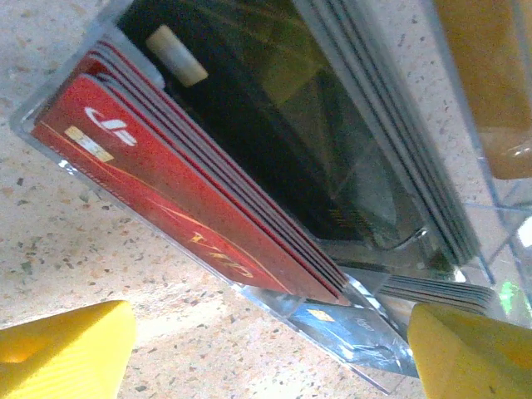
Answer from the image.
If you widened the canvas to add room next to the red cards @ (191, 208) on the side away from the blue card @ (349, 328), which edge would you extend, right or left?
left

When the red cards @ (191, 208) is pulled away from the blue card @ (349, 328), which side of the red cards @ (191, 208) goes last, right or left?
right

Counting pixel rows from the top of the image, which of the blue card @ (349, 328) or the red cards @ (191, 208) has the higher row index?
the blue card

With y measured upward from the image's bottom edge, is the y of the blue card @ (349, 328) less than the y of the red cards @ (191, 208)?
yes

